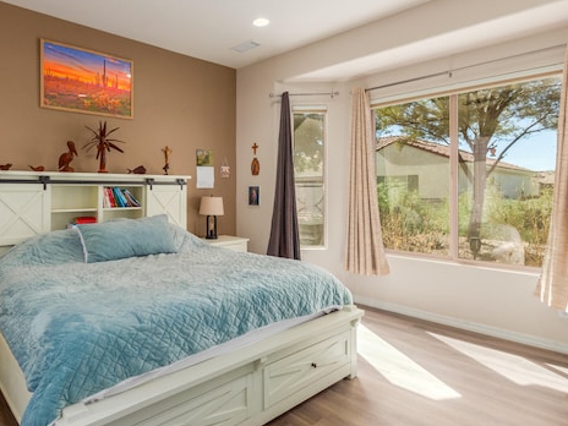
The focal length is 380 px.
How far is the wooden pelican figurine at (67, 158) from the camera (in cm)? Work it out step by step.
Edge pixels: (71, 140), (64, 172)
True size: about 28.6 cm
Size in pixels = sqrt((71 - 64)^2 + (172 - 140)^2) = 33 px
Depth = focal length * true size / size in pixels = 380 * 28.6 / 33 = 329.3 cm
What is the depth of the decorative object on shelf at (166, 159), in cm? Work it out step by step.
Edge pixels: (165, 145), (168, 174)
True size: about 32.3 cm
Size in pixels = sqrt((168 - 165)^2 + (174 - 145)^2) = 29 px
Depth = focal length * true size / size in pixels = 380 * 32.3 / 29 = 423.2 cm
